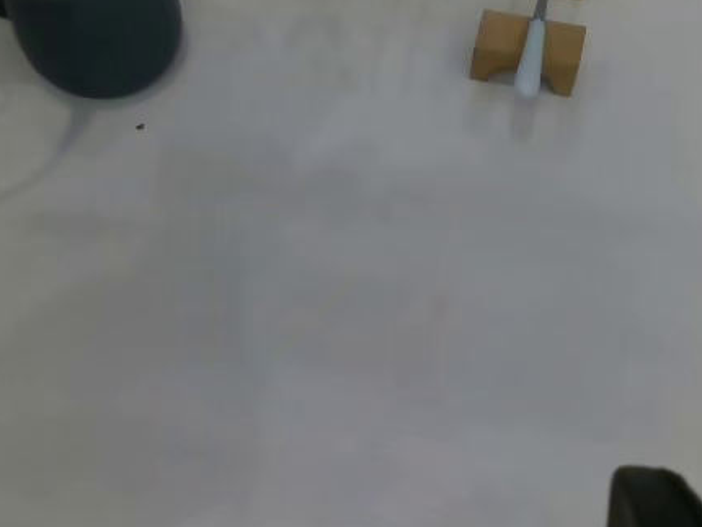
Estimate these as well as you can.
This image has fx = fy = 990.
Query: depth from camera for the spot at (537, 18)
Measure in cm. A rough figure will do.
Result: Approx. 56 cm.
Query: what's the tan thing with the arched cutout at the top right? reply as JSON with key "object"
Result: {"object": "wooden block"}
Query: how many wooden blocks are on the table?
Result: just one
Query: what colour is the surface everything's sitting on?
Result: It's a light greyish white.
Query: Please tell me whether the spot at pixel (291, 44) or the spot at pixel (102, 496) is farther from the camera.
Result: The spot at pixel (291, 44).
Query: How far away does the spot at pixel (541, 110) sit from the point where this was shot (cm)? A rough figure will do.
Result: Approx. 58 cm.
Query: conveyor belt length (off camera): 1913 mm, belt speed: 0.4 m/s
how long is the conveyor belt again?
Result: The conveyor belt is 1913 mm long.
